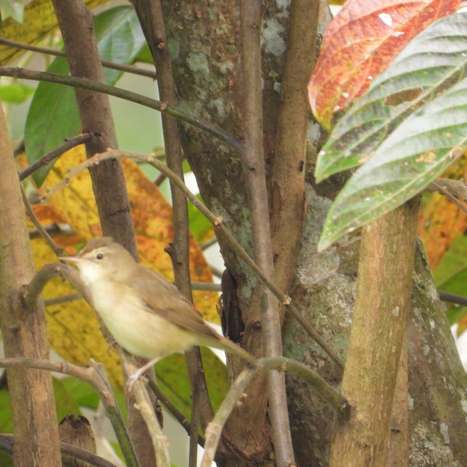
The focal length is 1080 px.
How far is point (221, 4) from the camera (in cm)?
65.3
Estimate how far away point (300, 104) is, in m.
0.63
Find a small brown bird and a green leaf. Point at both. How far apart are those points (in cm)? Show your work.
Small brown bird: pixel (142, 305), depth ≈ 65.6 cm
Green leaf: pixel (62, 98), depth ≈ 79.7 cm
Difference in the image plane ≈ 15.7 cm
Depth difference = 79.7 - 65.6 = 14.1 cm
Straight-line distance = sqrt(difference in the image plane^2 + depth difference^2) = sqrt(15.7^2 + 14.1^2) = 21.1 cm
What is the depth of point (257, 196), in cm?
60.2
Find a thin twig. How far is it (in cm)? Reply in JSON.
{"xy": [97, 88], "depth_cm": 59.2}
